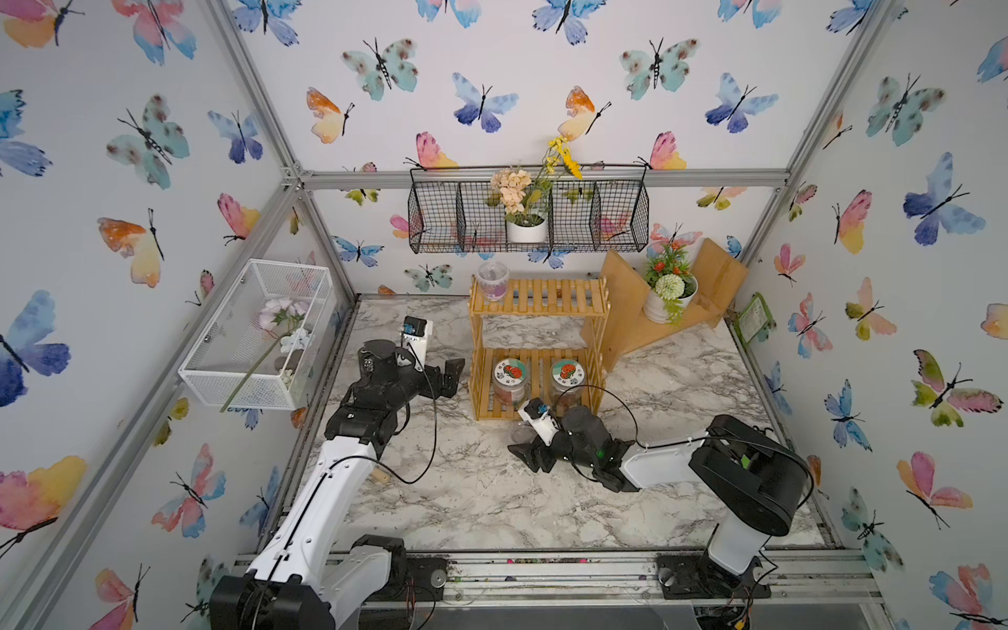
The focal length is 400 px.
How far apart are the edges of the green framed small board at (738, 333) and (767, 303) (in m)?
0.12
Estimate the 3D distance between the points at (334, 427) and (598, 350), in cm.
58.3
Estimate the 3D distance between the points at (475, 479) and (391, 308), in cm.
60.1
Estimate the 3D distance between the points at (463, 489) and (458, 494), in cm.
1.4
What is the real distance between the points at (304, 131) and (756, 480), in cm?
108.3
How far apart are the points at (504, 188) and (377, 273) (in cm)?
56.2
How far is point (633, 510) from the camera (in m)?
0.84
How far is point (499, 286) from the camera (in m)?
0.80
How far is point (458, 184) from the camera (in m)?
0.95
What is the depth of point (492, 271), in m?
0.81
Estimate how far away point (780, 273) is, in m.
1.02
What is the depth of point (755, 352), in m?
1.16
